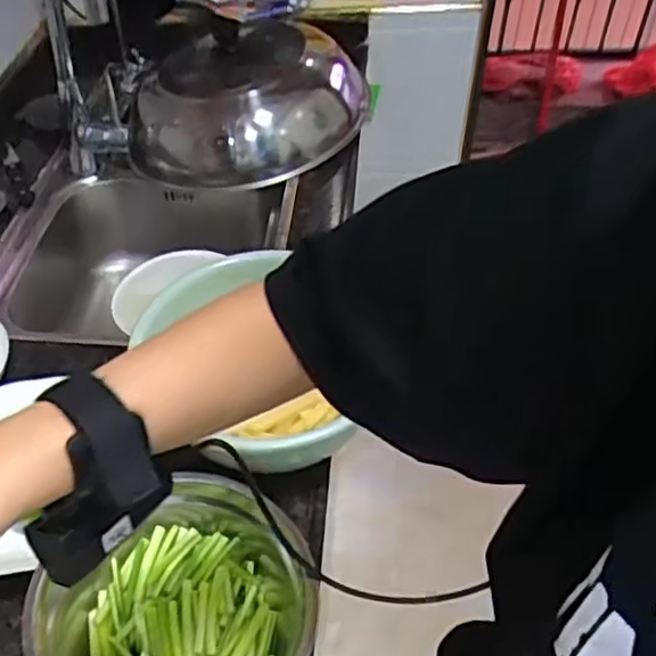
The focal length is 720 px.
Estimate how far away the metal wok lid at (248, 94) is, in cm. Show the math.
Edge pixels: (132, 103), (369, 103)
Physical size ≈ 38.9 cm
Size in the image = 369 − 132 = 237 px
Depth = focal length × physical size ÷ size in the image = 720 × 38.9 ÷ 237 = 118.2 cm
